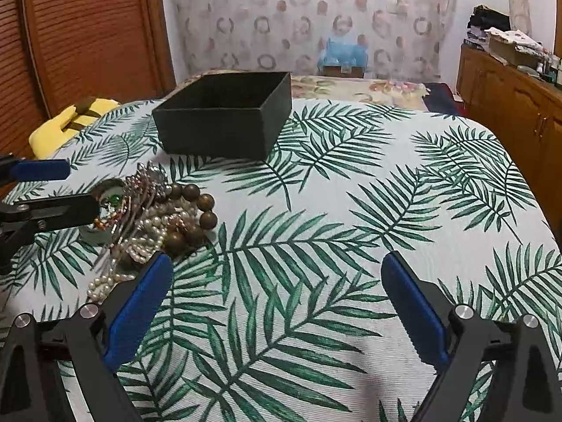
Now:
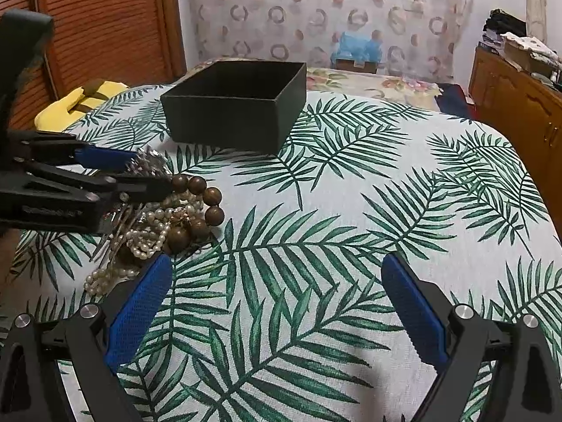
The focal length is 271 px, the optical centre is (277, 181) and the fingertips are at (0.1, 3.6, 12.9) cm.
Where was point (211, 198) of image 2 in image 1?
[205, 203]
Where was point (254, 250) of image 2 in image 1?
[247, 250]
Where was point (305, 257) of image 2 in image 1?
[295, 254]
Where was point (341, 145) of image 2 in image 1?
[326, 148]
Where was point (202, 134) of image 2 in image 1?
[193, 145]
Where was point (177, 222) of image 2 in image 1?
[173, 227]
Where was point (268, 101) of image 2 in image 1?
[254, 110]
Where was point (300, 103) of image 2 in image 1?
[286, 111]
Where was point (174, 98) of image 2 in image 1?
[165, 112]
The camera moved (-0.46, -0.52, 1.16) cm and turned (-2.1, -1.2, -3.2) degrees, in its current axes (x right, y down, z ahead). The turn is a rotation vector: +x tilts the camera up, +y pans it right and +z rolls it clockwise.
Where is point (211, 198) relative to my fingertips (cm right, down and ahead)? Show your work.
In image 1: (205, 203)
Lens distortion: small
Corrected for the turn = (205, 203) rotated by (2.1, 1.2, 3.2) degrees = (210, 189)
Disparity in y = 189 - 198 = -9 px, too small to triangulate
Depth by eye: about 18.2 cm
Right of the camera = (x - centre x) * depth / focal length = (211 - 277) * 18.2 / 271 = -4.4 cm
Down from the camera = (y - centre y) * depth / focal length = (198 - 181) * 18.2 / 271 = 1.1 cm
Offset = (right, down, depth) - fingertips = (-4.4, 1.1, 18.2) - (0.1, 3.6, 12.9) = (-4.5, -2.5, 5.3) cm
Between the fingers? no
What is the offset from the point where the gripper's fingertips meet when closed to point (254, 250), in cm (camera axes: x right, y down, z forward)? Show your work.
In image 1: (247, 250)
Lens distortion: small
Corrected for the turn = (247, 250) rotated by (2.1, 1.2, 3.2) degrees = (249, 238)
Disparity in y = 238 - 250 = -12 px
Pixels from centre = 238 - 181 = 57 px
Depth = (focal length * move down - pixels from centre * move ahead) / disparity = (271 * (-0.52) - 57 * 1.16) / (-12) = (-140.92 - 66.12) / (-12) = -207.04 / (-12) = 17.3 cm
Right of the camera = (x - centre x) * depth / focal length = (254 - 277) * 17.3 / 271 = -1.5 cm
Down from the camera = (y - centre y) * depth / focal length = (250 - 181) * 17.3 / 271 = 4.4 cm
Offset = (right, down, depth) - fingertips = (-1.5, 4.4, 17.3) - (0.1, 3.6, 12.9) = (-1.6, 0.8, 4.4) cm
Between the fingers? no
